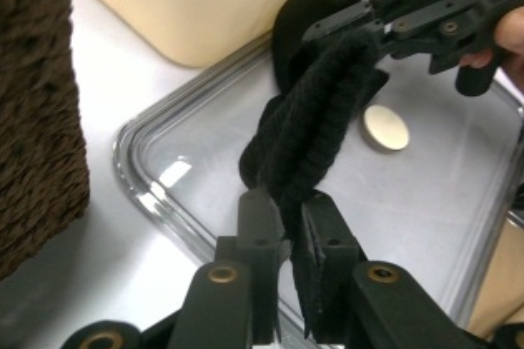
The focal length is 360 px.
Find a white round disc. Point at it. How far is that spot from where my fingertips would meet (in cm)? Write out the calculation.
Where the fingertips would meet: at (279, 218), depth ≈ 11.4 cm
White round disc: at (386, 130), depth ≈ 23.7 cm
Ahead = object depth − fingertip depth = 23.7 − 11.4 = 12.3 cm
Right of the fingertips ≈ 8.1 cm
Down from the fingertips ≈ -5.0 cm
Distance = √(ahead² + right² + down²) = √(12.3² + 8.1² + (-5.0)²) = 15.6 cm
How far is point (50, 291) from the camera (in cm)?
14.3
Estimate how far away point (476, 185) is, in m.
0.255
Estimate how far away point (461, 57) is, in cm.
18.1
